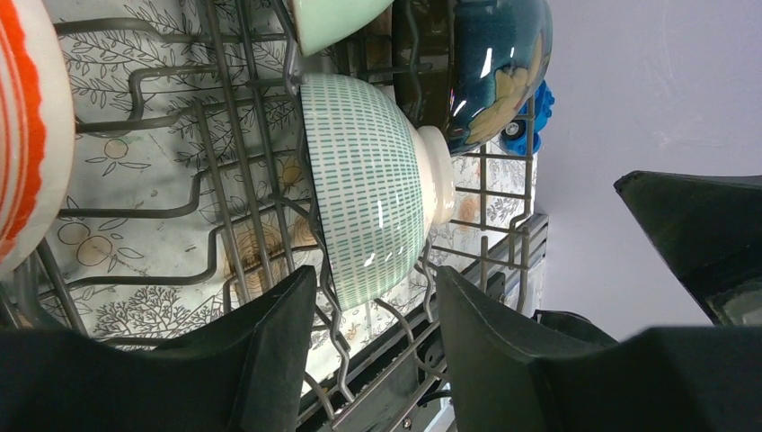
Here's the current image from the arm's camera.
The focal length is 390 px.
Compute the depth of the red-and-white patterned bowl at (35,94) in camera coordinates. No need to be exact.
3 inches
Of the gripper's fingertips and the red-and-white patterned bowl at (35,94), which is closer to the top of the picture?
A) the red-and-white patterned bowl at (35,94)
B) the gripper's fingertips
A)
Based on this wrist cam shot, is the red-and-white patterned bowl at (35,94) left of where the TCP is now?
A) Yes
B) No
A)
